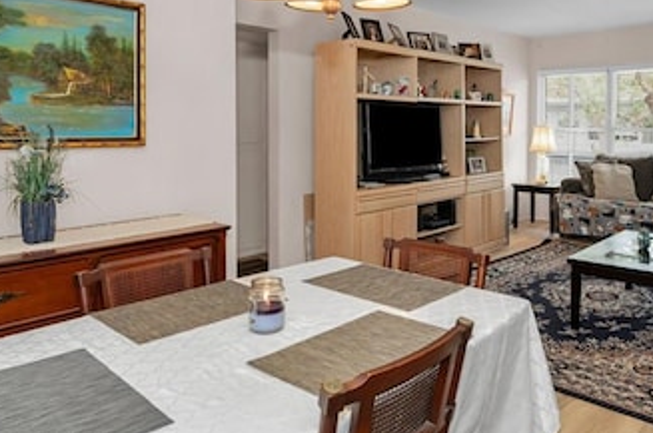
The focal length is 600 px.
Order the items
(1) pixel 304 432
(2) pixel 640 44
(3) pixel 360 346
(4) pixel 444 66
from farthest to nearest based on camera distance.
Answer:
(2) pixel 640 44, (4) pixel 444 66, (3) pixel 360 346, (1) pixel 304 432

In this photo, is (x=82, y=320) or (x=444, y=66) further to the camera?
(x=444, y=66)

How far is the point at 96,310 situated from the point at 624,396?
95.5 inches

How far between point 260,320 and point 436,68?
186 inches

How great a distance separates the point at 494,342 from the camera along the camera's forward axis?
5.63ft

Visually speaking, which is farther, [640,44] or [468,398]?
[640,44]

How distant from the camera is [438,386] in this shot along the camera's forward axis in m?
1.31

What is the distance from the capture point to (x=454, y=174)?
228 inches

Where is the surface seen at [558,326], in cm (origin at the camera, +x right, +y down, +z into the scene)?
(152, 72, 382)

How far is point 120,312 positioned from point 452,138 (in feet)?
14.7

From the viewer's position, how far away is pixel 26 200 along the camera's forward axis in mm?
2559

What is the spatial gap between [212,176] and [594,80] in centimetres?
594

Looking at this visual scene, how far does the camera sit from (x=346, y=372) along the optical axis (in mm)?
1414

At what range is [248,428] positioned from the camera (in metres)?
1.18

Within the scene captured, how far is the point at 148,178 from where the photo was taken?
3218 mm

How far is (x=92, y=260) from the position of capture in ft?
8.37

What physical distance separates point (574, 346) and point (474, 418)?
208 cm

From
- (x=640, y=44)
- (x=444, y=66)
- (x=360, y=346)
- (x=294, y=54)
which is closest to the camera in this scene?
(x=360, y=346)

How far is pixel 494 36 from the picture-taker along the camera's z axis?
7.38 meters

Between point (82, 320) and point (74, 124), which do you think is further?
point (74, 124)

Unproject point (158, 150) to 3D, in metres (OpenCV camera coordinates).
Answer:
(-0.87, -0.34, 3.25)

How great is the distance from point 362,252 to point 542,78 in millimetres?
4825

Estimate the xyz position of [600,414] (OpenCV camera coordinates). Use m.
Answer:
(1.28, 0.92, 2.69)
